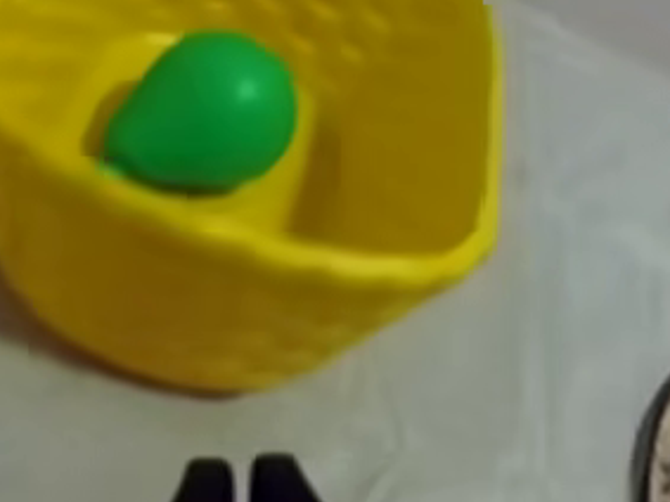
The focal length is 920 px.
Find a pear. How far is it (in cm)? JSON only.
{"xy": [204, 110], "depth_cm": 38.6}
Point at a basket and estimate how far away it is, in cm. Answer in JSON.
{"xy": [204, 292], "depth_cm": 28.3}
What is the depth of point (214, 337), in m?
0.309
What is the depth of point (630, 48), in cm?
63.0
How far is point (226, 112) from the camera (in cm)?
38.5
